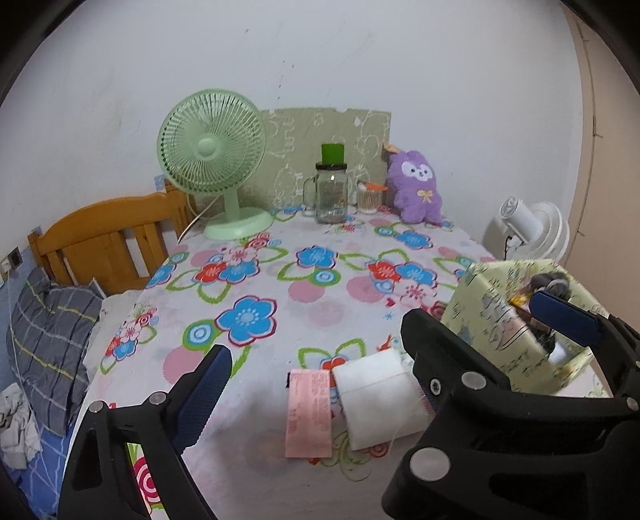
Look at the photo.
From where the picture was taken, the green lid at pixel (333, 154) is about 48.8 cm away.
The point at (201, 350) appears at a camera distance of 26.4 cm.
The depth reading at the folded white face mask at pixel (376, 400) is 19.2 cm.
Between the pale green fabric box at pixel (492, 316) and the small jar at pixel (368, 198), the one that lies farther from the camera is the small jar.
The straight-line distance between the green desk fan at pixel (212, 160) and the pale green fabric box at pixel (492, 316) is 47.0 cm.
